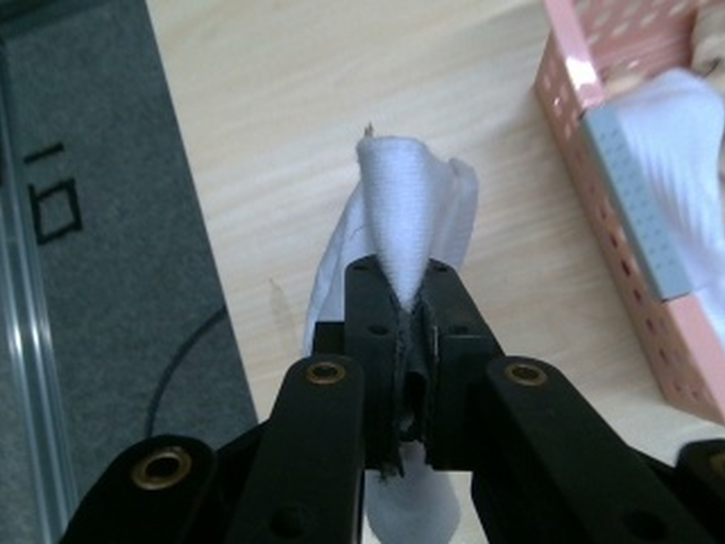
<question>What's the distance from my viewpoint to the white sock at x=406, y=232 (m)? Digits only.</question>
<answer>0.111</answer>
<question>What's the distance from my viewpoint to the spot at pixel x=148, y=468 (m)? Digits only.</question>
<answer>0.058</answer>
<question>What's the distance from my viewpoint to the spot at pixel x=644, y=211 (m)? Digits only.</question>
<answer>0.185</answer>
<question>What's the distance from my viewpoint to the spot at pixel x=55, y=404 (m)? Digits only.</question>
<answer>0.959</answer>
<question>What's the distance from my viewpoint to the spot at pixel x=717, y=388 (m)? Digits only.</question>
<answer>0.174</answer>
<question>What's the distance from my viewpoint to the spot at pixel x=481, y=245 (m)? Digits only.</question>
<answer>0.275</answer>
